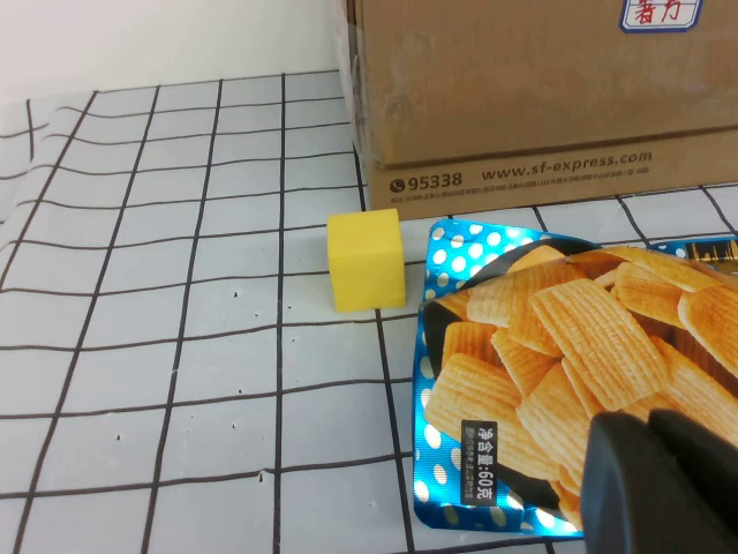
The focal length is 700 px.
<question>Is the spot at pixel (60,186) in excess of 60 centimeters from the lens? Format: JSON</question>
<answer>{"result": false}</answer>
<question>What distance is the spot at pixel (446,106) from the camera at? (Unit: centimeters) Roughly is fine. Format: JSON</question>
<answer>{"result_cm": 35}</answer>
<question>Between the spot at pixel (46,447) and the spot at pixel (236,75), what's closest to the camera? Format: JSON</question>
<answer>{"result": "spot at pixel (46,447)"}</answer>
